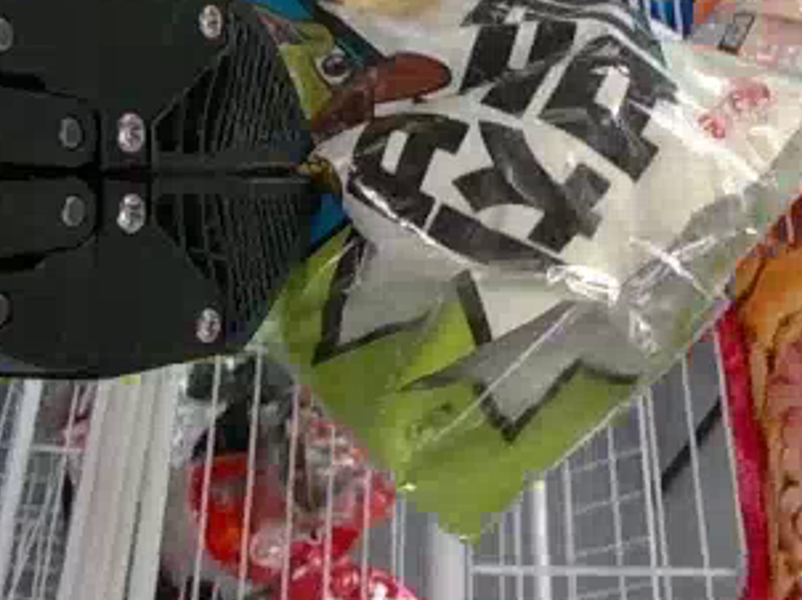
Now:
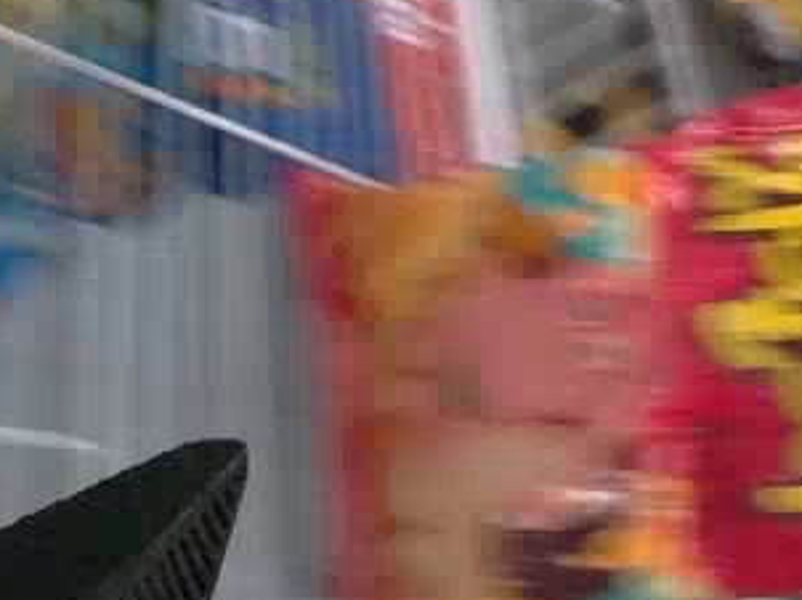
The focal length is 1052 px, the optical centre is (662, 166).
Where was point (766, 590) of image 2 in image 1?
out of view
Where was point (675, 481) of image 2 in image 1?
out of view
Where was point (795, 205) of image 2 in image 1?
out of view
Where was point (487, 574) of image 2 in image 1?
out of view
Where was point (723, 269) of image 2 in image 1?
out of view
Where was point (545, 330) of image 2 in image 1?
out of view
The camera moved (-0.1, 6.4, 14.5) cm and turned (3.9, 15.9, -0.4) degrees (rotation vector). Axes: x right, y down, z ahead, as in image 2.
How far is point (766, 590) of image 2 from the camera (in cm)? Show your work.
Match in image 1: out of view, so can't triangulate
Depth by eye ≈ 27.0 cm
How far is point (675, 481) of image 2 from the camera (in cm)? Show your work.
Match in image 1: out of view, so can't triangulate
Depth by eye ≈ 27.1 cm
